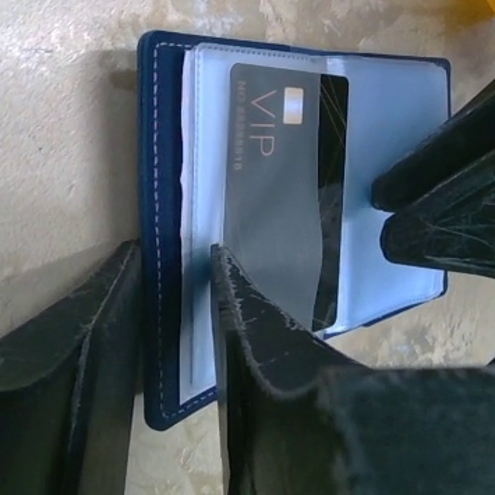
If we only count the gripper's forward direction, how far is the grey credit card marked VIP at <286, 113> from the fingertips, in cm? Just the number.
4
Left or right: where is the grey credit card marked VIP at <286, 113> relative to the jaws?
right
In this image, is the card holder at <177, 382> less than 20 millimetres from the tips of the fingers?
No
